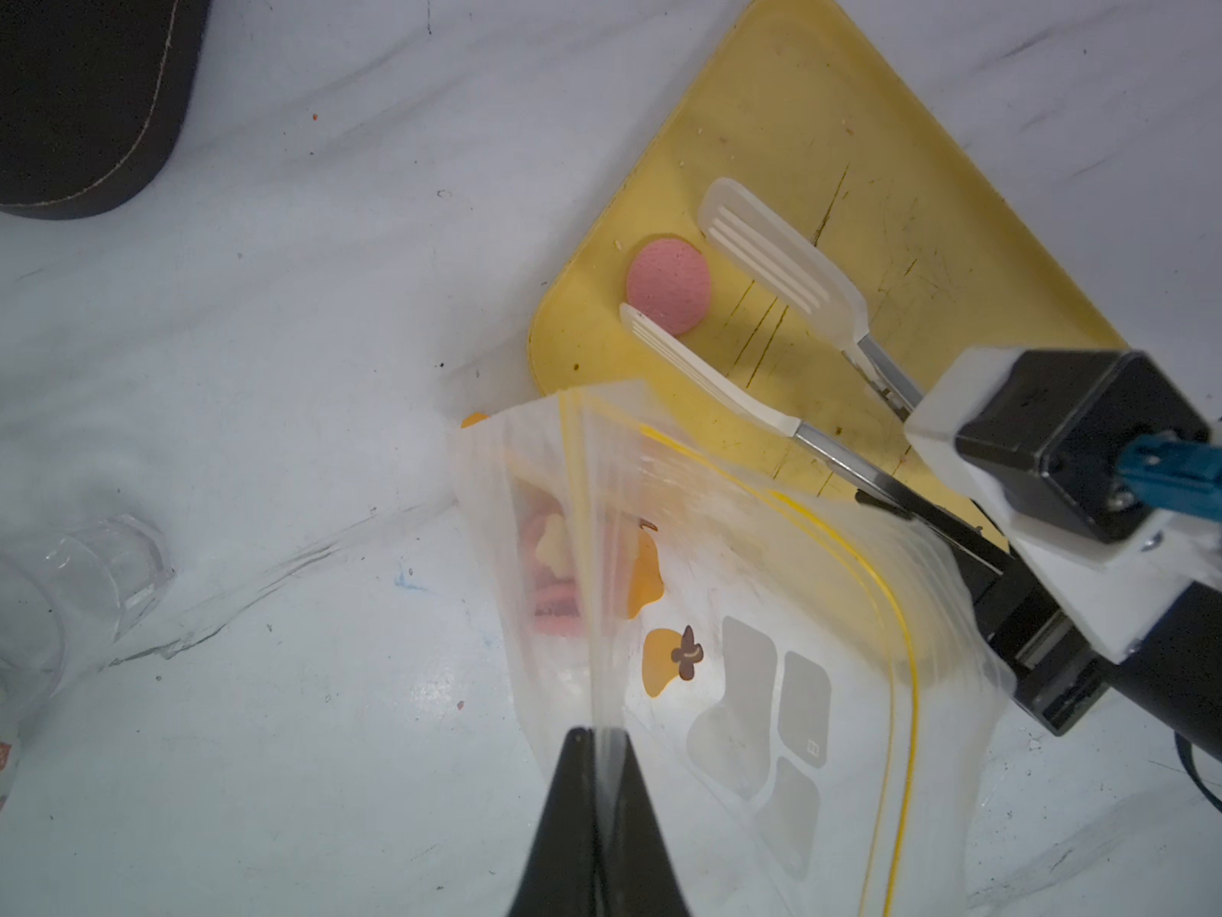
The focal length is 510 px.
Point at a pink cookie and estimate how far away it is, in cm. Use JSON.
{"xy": [667, 284], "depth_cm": 25.1}
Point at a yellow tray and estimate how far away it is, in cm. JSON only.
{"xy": [800, 116], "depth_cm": 25.2}
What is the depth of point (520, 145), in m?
0.24
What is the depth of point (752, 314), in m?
0.26
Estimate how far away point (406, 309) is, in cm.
23.9
